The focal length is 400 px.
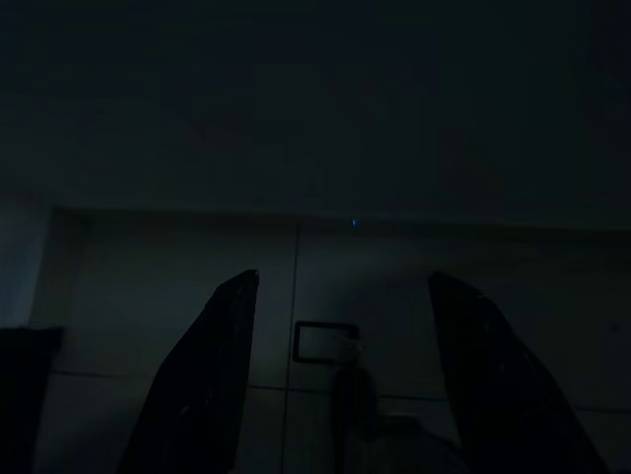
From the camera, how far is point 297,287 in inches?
25.70

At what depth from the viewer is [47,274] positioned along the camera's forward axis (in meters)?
0.617

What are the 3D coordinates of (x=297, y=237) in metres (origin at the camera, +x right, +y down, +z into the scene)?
(-0.032, -0.001, 0.672)

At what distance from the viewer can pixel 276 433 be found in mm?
610

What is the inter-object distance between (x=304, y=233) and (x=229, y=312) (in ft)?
1.927

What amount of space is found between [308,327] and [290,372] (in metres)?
0.076

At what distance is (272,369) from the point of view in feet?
2.057

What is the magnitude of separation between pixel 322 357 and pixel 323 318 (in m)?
0.062

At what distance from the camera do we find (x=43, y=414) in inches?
24.80

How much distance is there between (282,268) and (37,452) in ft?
1.592

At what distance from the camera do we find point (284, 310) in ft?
2.118

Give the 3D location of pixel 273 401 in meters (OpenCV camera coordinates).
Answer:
(-0.067, 0.257, 0.619)

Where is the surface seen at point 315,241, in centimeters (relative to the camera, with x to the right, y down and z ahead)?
(-0.2, 0.6, 66.9)

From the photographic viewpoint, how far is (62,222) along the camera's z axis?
64.4 centimetres

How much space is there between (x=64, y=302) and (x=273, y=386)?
1.240 ft

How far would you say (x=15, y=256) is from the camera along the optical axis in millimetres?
579

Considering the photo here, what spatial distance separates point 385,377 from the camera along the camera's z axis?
61.5 centimetres
